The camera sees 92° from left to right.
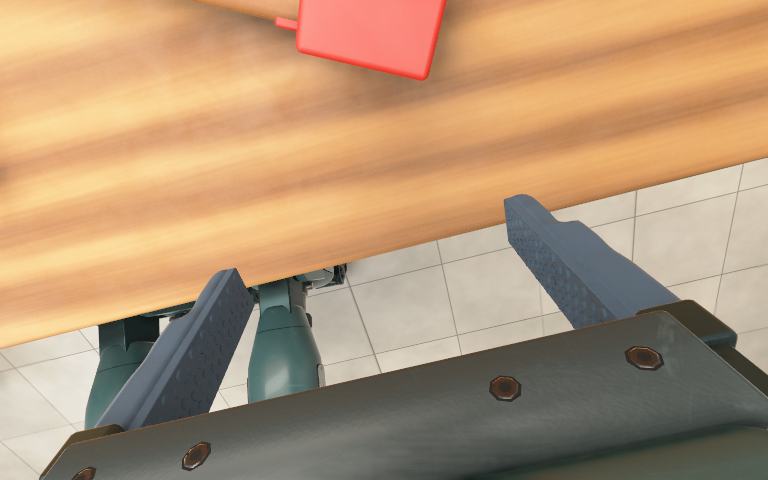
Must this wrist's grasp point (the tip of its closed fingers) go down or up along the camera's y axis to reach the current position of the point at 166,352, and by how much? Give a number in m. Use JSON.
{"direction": "down", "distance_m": 0.028}

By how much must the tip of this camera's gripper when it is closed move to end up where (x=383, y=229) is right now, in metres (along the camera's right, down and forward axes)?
(0.004, -0.014, 0.149)

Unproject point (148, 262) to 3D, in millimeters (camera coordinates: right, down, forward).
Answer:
(-195, 19, 305)

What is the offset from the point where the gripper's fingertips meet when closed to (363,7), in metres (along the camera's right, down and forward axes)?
(-0.006, -0.125, 0.037)

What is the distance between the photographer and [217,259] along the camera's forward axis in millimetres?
307

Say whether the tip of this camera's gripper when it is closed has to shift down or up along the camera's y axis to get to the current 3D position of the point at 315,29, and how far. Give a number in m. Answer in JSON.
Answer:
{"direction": "up", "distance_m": 0.116}

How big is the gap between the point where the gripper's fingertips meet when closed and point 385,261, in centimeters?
99.8

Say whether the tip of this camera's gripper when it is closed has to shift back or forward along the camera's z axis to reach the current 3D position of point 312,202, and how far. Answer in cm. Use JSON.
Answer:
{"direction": "forward", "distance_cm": 13.6}

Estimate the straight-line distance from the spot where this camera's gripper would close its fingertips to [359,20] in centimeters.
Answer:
12.7

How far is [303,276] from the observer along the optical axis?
61.9 cm

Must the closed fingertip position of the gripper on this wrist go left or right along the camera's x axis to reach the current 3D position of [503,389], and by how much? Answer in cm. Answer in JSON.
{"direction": "right", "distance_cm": 2.3}

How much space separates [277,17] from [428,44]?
85mm

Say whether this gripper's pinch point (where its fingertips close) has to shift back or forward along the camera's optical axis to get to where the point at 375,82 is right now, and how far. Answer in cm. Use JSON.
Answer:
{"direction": "forward", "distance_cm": 9.9}

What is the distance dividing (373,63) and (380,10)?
0.025 meters

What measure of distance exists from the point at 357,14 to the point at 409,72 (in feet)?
0.128

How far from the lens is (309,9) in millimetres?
190

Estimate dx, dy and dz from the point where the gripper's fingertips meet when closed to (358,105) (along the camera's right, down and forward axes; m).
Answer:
(-0.013, -0.100, 0.105)

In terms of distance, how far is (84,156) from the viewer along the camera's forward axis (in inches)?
10.41

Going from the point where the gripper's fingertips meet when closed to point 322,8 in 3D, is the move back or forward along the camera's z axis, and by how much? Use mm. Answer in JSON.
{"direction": "forward", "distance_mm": 37}

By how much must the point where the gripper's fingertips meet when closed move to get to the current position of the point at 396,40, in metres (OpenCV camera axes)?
(0.011, -0.112, 0.044)
